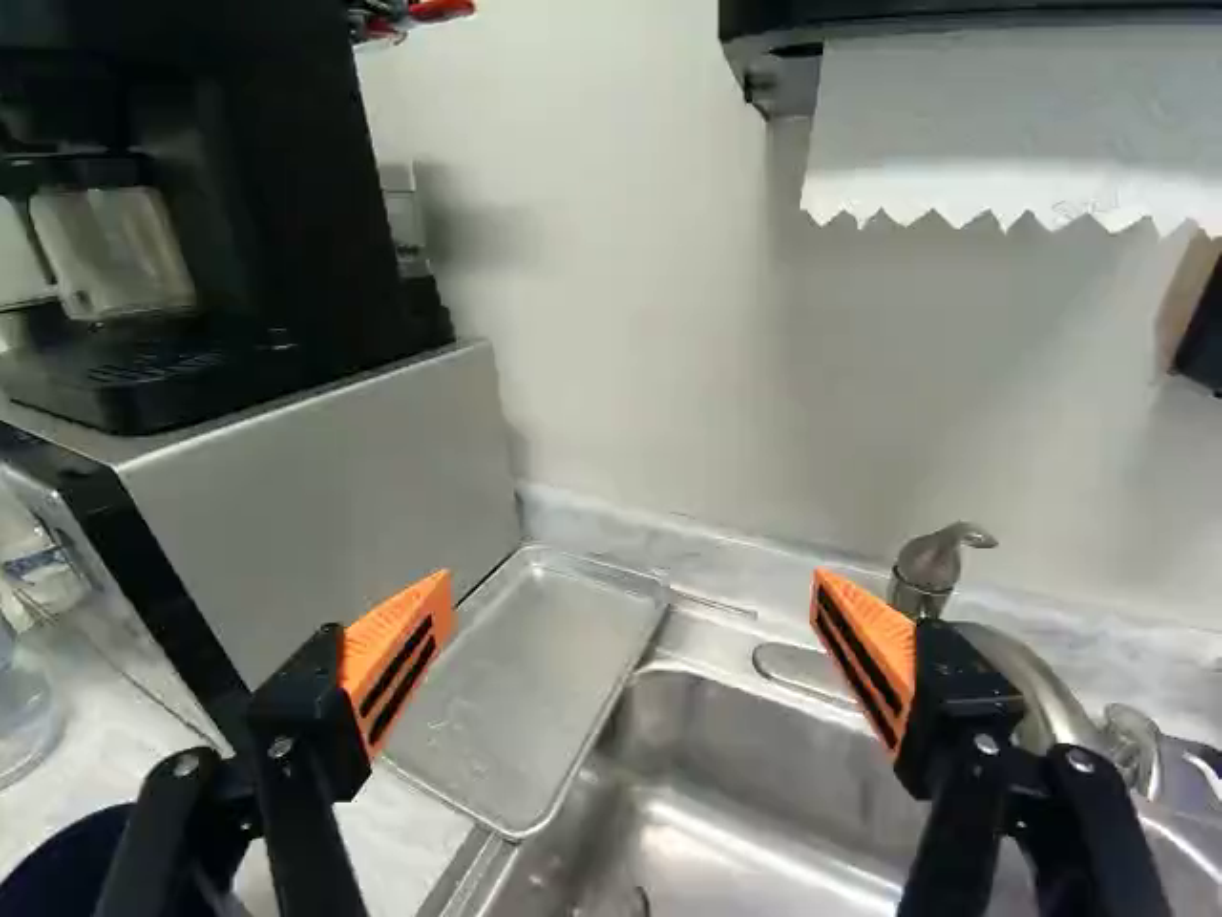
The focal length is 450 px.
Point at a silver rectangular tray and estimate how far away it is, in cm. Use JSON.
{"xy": [506, 715], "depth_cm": 46.0}
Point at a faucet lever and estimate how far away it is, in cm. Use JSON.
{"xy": [927, 568], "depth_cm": 38.7}
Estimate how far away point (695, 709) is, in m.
0.520
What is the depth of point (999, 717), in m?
0.105
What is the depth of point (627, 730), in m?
0.503
